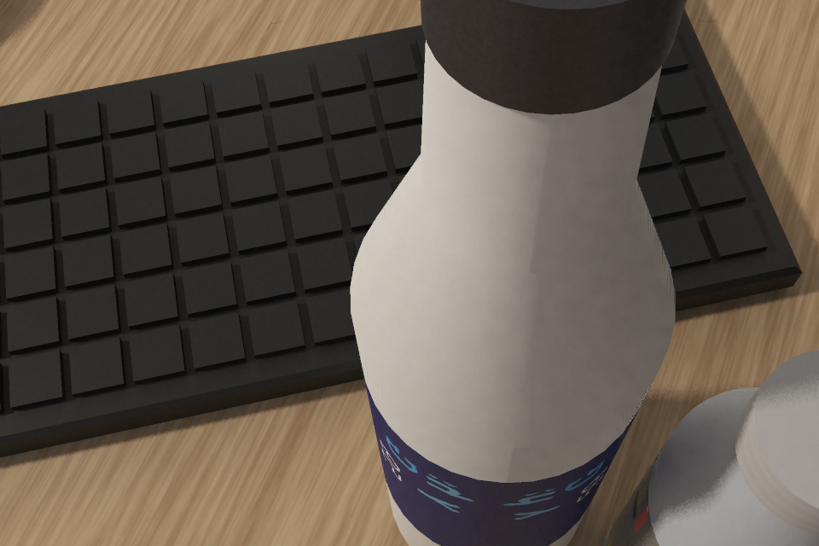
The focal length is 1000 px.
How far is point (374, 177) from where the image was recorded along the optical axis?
34.3 centimetres

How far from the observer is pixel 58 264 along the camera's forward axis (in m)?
0.333

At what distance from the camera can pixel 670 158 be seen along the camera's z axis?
0.340 meters

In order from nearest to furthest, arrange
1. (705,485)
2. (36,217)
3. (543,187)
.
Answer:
(543,187)
(705,485)
(36,217)

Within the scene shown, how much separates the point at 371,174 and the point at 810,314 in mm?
153

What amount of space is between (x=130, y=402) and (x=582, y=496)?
151 mm

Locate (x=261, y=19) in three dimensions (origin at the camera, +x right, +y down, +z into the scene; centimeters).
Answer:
(-5.8, -10.0, 39.5)

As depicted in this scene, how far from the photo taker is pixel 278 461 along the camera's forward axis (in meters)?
0.314

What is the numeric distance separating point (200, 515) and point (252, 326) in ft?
0.198

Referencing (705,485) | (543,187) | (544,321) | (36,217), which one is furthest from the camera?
(36,217)

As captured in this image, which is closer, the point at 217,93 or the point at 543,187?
the point at 543,187

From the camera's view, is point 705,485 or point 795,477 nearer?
point 795,477

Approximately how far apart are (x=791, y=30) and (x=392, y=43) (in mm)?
154

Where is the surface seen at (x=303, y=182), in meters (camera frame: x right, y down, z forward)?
(-0.036, -0.031, 0.340)

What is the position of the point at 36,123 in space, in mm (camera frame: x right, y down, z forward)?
(-132, -53, 355)

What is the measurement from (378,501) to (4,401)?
0.120 metres

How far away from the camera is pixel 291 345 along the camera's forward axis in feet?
1.028

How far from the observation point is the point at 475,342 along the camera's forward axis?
0.511 ft

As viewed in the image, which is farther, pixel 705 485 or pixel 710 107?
pixel 710 107

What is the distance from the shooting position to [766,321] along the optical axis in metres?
0.330

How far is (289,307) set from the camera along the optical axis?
319mm

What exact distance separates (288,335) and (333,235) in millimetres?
39

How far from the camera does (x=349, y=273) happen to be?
324 mm
